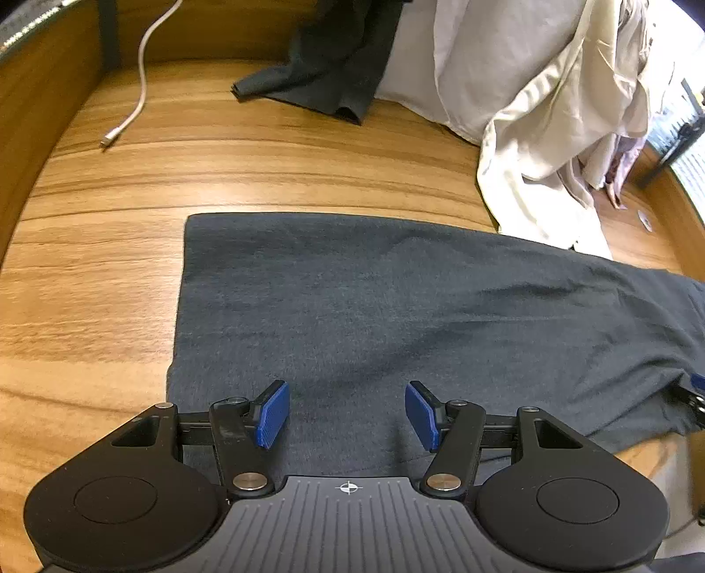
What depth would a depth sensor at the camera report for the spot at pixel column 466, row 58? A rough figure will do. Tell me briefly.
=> Approximately 278 mm.
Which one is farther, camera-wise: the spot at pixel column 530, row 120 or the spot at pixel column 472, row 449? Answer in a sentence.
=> That's the spot at pixel column 530, row 120.
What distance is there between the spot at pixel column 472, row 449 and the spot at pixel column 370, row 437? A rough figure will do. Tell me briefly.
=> Straight line: 115 mm.
